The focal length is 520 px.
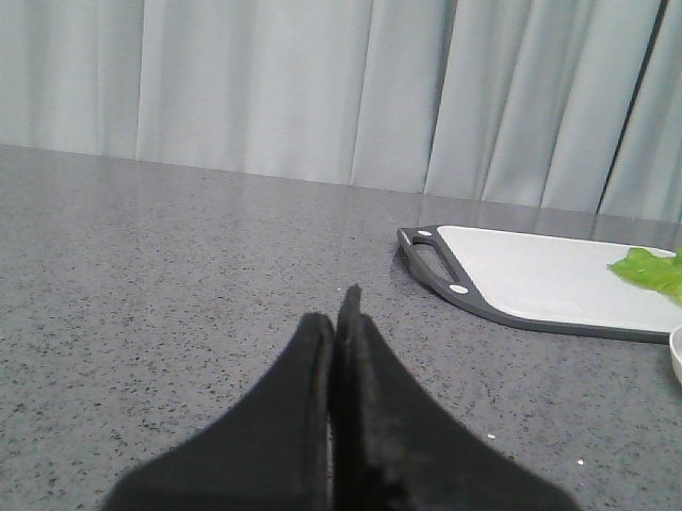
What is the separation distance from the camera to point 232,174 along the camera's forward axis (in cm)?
76.1

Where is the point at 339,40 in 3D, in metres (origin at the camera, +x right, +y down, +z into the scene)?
(-0.004, -0.262, 0.719)

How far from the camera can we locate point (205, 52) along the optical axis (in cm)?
72.1

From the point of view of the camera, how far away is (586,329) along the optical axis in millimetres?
395

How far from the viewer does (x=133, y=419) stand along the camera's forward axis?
24.9 cm

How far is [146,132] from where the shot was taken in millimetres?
753

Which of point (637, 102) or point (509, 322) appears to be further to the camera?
point (637, 102)

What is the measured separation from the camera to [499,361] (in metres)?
0.34

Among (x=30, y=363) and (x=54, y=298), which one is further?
(x=54, y=298)

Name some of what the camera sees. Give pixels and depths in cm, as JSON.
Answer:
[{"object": "lettuce", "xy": [651, 270], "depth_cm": 50.9}, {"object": "board", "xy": [544, 278], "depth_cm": 48.7}]

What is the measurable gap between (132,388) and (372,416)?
0.763ft

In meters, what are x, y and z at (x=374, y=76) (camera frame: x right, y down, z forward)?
(0.046, -0.219, 0.734)

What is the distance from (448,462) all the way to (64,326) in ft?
1.04

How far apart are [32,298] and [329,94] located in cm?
49.8

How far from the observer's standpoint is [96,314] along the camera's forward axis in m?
0.34

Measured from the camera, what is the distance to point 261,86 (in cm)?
73.9

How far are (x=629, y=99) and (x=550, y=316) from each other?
0.52 metres

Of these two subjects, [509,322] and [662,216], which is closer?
[509,322]
